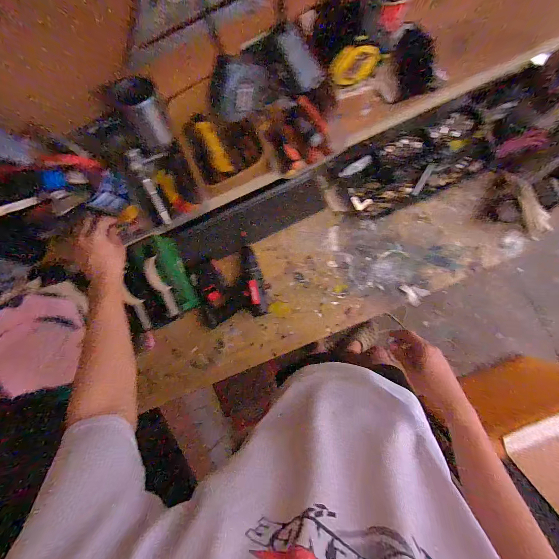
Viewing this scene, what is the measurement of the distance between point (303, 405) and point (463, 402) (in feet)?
0.799

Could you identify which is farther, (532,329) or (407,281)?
(532,329)

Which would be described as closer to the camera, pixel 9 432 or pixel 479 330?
pixel 9 432

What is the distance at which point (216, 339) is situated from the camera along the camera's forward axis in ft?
2.354

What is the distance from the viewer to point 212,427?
692 mm

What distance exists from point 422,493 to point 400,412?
0.161 m

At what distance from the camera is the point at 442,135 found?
65.4 centimetres

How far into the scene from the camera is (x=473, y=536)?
243 mm

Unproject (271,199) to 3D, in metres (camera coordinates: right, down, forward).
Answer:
(-0.020, -0.207, 0.693)

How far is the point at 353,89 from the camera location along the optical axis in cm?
49.3

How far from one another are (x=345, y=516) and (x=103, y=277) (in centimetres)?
48.1

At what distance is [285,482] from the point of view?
282mm

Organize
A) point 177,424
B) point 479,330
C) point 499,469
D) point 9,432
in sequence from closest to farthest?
point 499,469, point 9,432, point 177,424, point 479,330

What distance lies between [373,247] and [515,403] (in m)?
1.049

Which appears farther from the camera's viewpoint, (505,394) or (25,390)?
(505,394)

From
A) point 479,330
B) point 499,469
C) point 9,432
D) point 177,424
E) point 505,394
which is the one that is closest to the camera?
point 499,469

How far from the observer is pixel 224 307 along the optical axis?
28.07 inches

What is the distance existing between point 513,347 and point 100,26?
1.783m

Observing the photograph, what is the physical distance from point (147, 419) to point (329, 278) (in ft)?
1.918

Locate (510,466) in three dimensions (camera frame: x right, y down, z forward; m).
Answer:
(0.753, 0.608, 0.871)

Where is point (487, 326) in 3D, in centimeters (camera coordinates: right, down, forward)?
(105.5, 24.0, 135.4)

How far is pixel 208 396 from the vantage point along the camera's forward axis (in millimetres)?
708

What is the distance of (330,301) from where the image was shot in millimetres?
699
